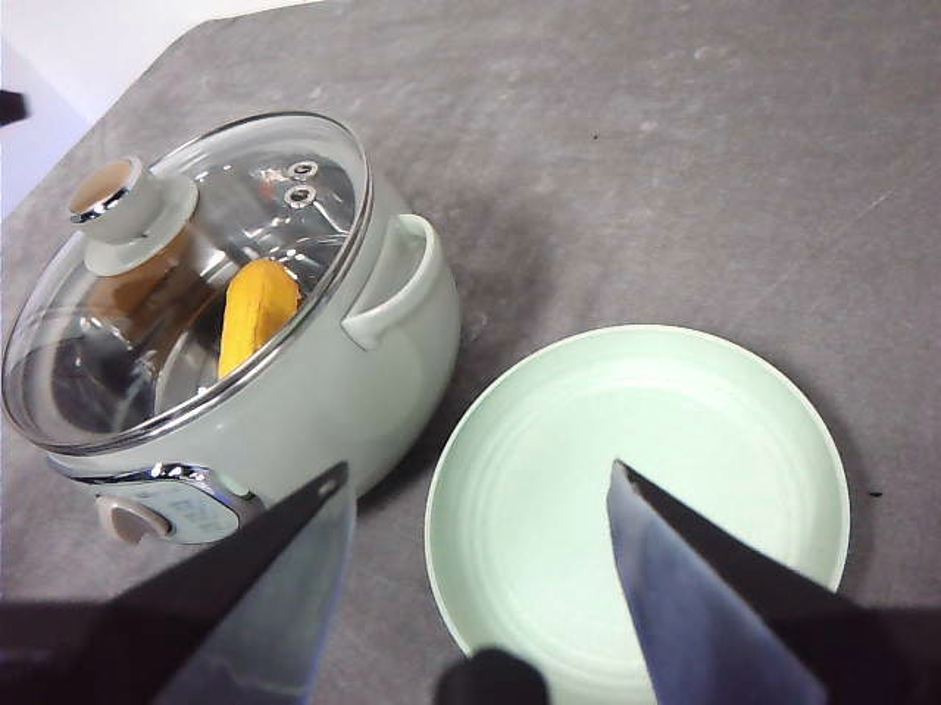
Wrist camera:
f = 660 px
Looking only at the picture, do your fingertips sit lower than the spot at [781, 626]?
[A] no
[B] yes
A
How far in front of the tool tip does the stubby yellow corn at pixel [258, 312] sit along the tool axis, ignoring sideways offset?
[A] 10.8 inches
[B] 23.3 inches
A
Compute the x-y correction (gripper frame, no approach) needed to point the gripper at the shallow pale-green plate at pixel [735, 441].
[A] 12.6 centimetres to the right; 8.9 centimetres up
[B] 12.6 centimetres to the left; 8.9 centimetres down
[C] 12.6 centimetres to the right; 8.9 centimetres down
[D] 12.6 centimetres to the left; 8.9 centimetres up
C
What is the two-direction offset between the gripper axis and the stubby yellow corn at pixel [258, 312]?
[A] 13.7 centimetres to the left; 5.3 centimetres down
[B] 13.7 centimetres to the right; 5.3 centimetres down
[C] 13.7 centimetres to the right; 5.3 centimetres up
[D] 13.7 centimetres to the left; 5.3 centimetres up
A
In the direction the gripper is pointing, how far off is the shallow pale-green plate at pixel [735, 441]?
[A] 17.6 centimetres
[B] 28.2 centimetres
A
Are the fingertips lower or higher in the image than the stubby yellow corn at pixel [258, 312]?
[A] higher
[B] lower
B
